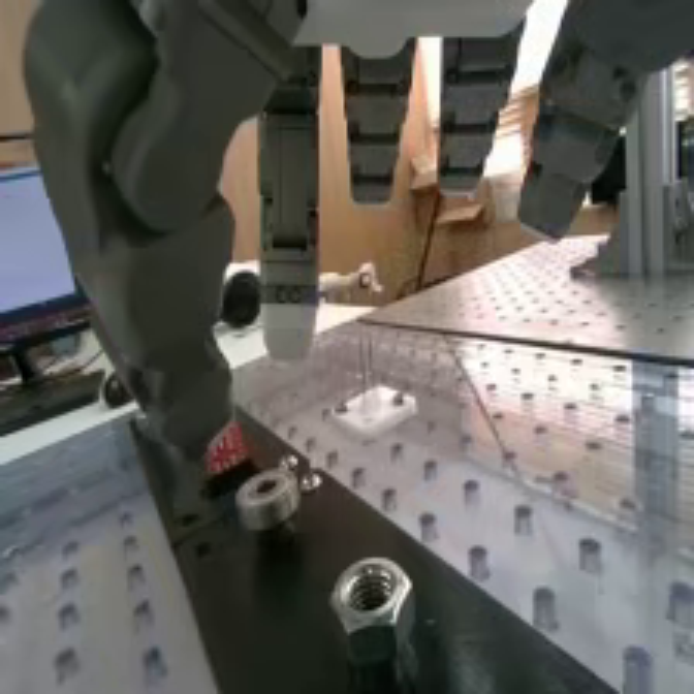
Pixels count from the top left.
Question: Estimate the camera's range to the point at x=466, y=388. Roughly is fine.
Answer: 10 inches

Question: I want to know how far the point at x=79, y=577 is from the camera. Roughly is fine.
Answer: 7 inches

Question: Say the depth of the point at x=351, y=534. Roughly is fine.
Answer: 6 inches

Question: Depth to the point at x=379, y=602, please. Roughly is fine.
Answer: 4 inches

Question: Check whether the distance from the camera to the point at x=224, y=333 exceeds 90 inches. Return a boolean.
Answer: false

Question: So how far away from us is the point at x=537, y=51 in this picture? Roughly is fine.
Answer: 107 inches

